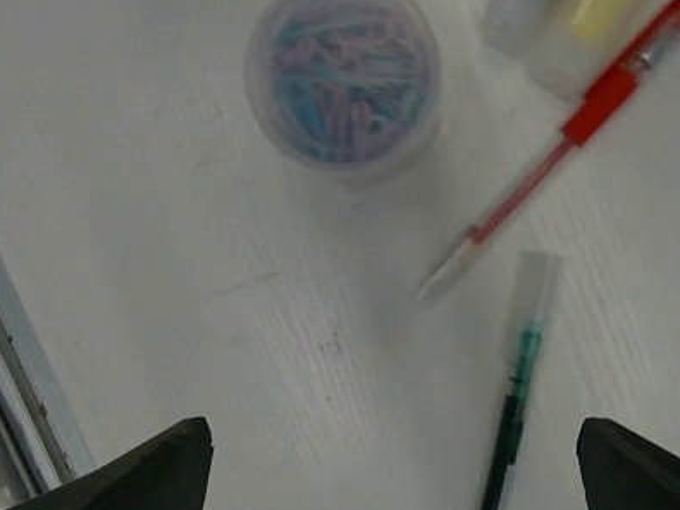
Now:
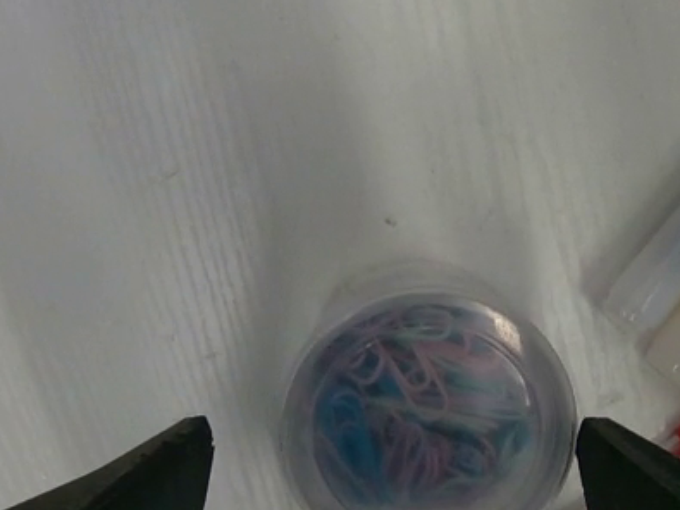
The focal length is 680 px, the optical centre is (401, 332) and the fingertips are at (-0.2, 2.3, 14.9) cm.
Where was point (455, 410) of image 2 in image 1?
[368, 78]
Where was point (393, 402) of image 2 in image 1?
[327, 78]
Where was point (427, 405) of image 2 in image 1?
[350, 77]
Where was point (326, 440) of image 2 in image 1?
[287, 111]
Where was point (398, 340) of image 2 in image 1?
[325, 34]
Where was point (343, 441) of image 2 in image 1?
[298, 111]
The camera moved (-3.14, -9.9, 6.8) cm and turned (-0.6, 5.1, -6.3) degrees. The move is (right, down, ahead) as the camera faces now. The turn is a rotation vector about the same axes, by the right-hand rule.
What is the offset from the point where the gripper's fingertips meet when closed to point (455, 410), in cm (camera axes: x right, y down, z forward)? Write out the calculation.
Match in image 1: (368, 78)
Lens distortion: small
Without the rotation = (368, 78) rotated by (0.6, -5.1, 6.3) degrees = (336, 63)
Parallax in y = 63 - 410 = -347 px
Pixels from centre = 63 - 332 = -269 px
Depth = (focal length * move down - pixels from centre * move ahead) / parallax = (680 * (-9.9) - (-269) * 6.8) / (-347) = (-6732 - (-1829.2)) / (-347) = -4902.8 / (-347) = 14.1 cm
Right of the camera = (x - centre x) * depth / focal length = (455 - 401) * 14.1 / 680 = 1.1 cm
Down from the camera = (y - centre y) * depth / focal length = (410 - 332) * 14.1 / 680 = 1.6 cm
From the fingertips = (right, down, depth) - fingertips = (1.1, 1.6, 14.1) - (-0.2, 2.3, 14.9) = (1.3, -0.7, -0.8) cm
Between the fingers? maybe
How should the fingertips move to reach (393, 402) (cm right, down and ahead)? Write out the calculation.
Match in image 1: (327, 78)
Lens distortion: small
Without the rotation = (327, 78) rotated by (0.6, -5.1, 6.3) degrees = (294, 57)
Parallax in y = 57 - 402 = -345 px
Pixels from centre = 57 - 332 = -275 px
Depth = (focal length * move down - pixels from centre * move ahead) / parallax = (680 * (-9.9) - (-275) * 6.8) / (-345) = (-6732 - (-1870)) / (-345) = -4862 / (-345) = 14.1 cm
Right of the camera = (x - centre x) * depth / focal length = (393 - 401) * 14.1 / 680 = -0.2 cm
Down from the camera = (y - centre y) * depth / focal length = (402 - 332) * 14.1 / 680 = 1.5 cm
From the fingertips = (right, down, depth) - fingertips = (-0.2, 1.5, 14.1) - (-0.2, 2.3, 14.9) = (0.0, -0.8, -0.8) cm
Between the fingers? maybe
